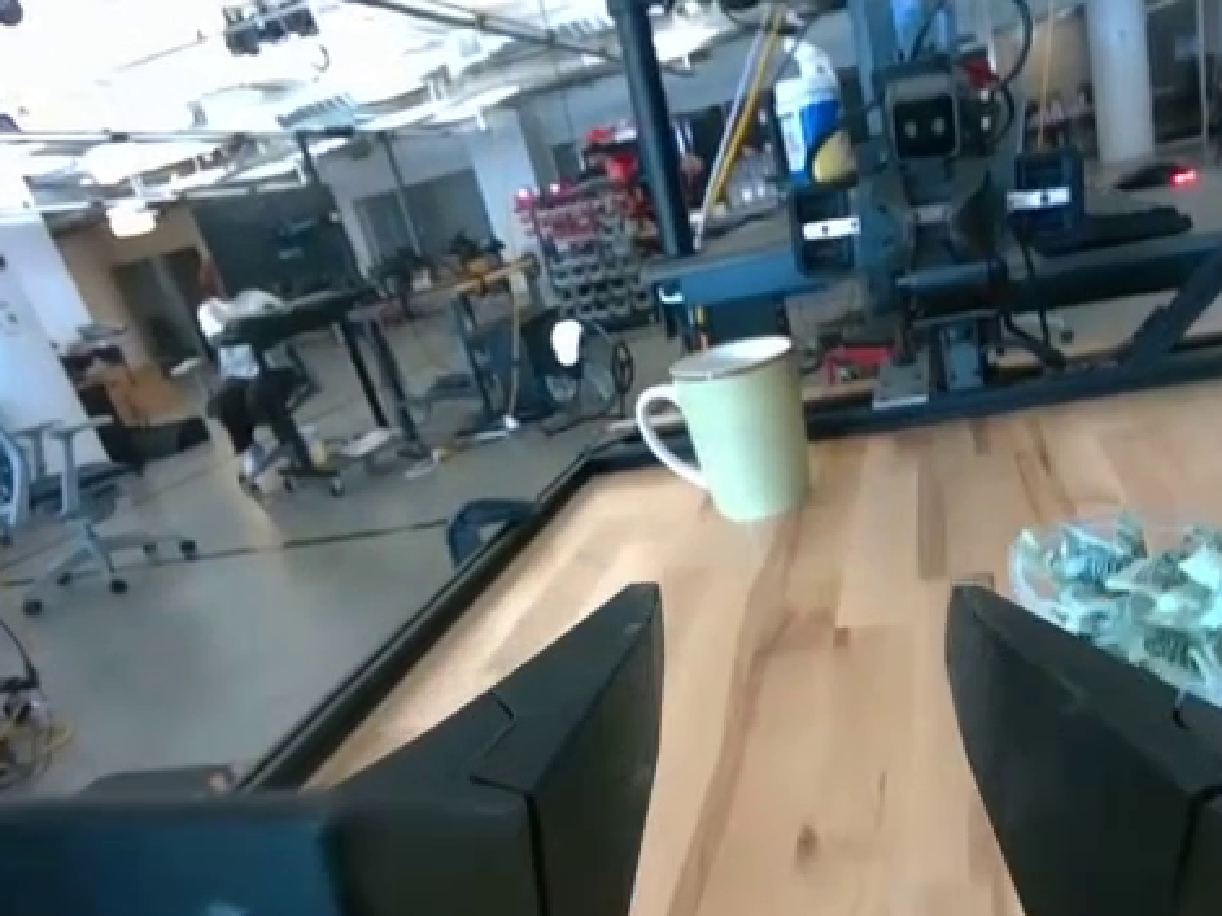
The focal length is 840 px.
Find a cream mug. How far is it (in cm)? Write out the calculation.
Pixel: (732, 390)
Edge pixels: (710, 351), (738, 520)
Apparent size = √((738 − 710)² + (520 − 351)²) = 171 px
Physical size ≈ 11.0 cm
Distance from the camera = focal length × physical size ÷ apparent size = 840 × 11.0 ÷ 171 = 54.0 cm
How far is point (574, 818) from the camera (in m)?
0.067
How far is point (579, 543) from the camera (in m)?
0.520
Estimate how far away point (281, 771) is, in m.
0.380
